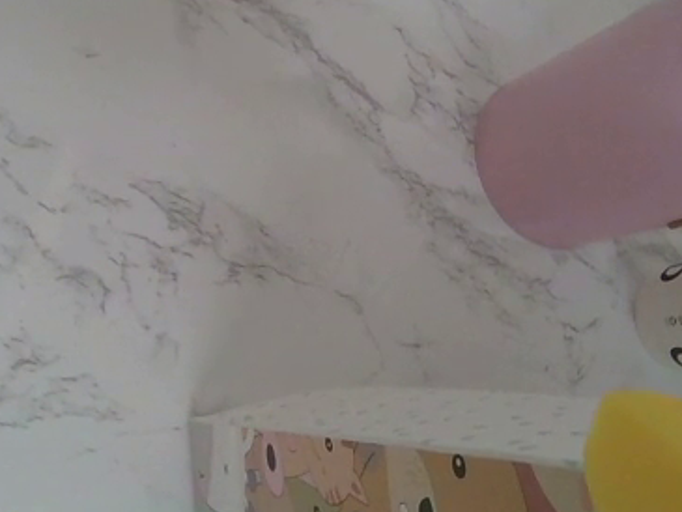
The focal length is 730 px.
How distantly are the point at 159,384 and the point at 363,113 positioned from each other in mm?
182

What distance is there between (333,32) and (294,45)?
2.7 centimetres

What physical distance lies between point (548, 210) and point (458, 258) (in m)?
0.054

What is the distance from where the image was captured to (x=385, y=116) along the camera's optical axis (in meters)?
0.408

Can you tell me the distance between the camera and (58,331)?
1.007 ft

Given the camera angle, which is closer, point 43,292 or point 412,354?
point 43,292

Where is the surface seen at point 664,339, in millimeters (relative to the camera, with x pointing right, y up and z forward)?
(184, -47, 453)

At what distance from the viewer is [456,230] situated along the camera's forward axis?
417mm

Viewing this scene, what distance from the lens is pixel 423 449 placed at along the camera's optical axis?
0.528ft

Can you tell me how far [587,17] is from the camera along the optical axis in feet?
1.633

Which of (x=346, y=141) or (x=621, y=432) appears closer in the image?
(x=621, y=432)

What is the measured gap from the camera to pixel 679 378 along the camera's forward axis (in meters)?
0.477

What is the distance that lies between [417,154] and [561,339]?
5.29 inches

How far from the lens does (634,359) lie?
1.519 ft

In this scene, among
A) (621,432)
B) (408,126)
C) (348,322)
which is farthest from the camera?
(408,126)

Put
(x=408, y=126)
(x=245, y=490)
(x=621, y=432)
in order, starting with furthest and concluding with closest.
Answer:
(x=408, y=126) > (x=245, y=490) > (x=621, y=432)

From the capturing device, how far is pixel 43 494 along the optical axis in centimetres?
29.5

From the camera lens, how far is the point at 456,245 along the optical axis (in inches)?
16.35

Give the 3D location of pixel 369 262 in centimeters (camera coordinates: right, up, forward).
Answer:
(1.4, -0.3, 38.7)

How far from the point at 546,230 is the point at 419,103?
10.0cm

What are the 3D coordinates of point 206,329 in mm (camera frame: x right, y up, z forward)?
(-63, -34, 339)

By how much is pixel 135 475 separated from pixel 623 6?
438 millimetres

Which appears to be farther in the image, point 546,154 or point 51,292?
point 546,154
